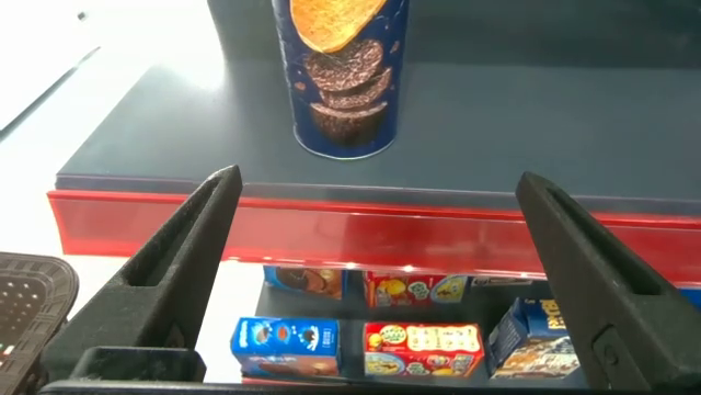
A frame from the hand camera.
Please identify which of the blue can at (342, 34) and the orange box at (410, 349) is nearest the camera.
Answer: The blue can.
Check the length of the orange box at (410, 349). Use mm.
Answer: 152 millimeters.
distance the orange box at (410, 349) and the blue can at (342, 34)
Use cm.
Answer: 40.3 centimeters.
